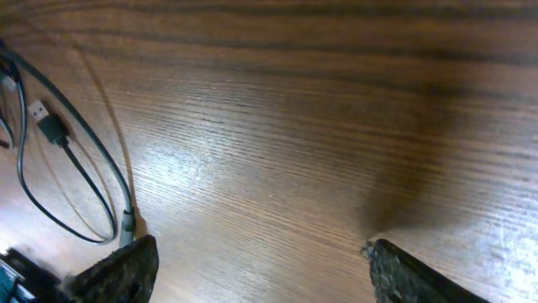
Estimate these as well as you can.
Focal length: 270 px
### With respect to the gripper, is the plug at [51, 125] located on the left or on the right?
left

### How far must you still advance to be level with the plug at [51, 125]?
0.112 m

